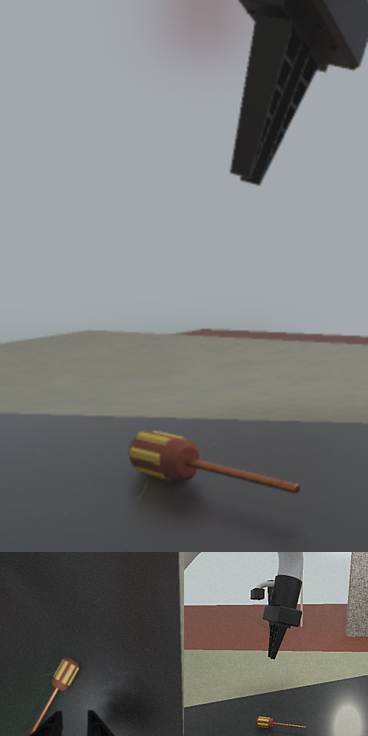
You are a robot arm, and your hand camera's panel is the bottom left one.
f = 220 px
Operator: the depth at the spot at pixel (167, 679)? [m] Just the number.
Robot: 0.277
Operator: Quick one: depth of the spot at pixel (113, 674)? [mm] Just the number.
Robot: 290
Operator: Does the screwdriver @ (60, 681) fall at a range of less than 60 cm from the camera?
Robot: Yep
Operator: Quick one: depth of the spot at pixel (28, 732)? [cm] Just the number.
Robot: 29.6
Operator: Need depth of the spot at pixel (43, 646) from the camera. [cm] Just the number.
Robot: 31.6
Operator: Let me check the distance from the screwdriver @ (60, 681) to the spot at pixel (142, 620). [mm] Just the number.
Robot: 134
